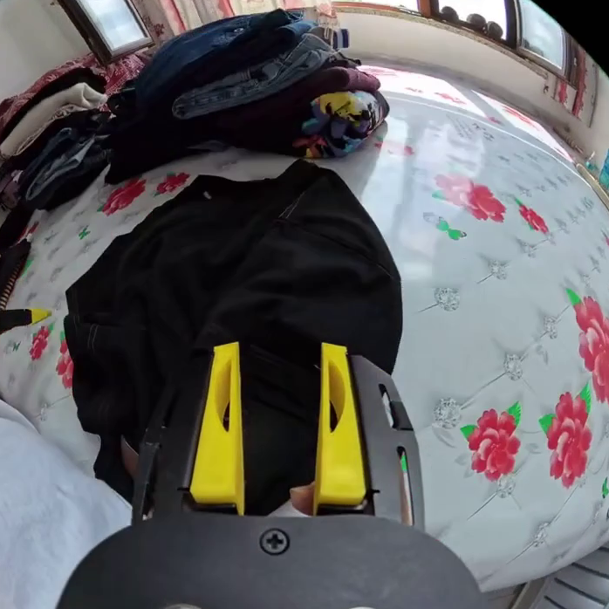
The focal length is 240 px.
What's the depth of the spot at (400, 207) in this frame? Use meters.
It's 0.44 m away.
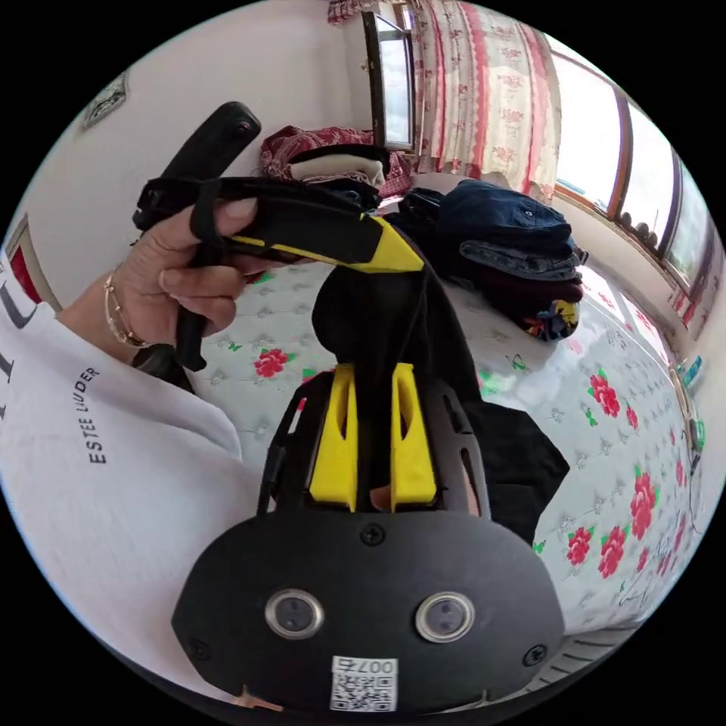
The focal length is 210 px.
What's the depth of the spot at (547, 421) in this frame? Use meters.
It's 0.40 m away.
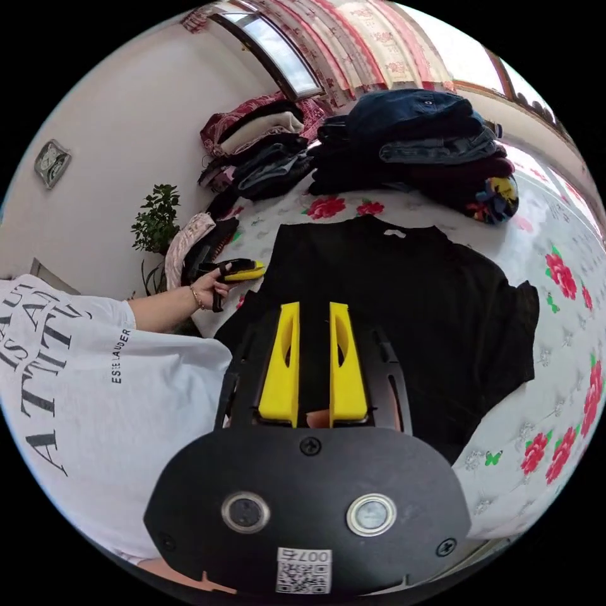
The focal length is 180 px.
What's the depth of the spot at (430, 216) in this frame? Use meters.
It's 0.42 m away.
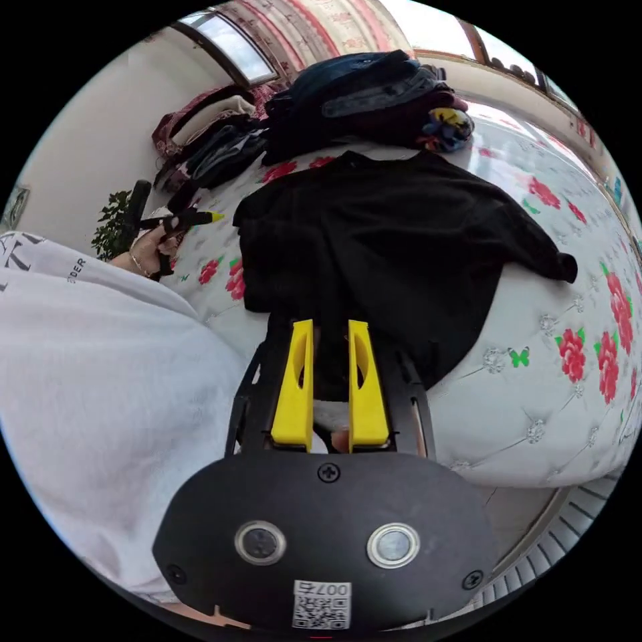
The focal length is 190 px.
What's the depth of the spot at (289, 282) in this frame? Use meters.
It's 0.32 m away.
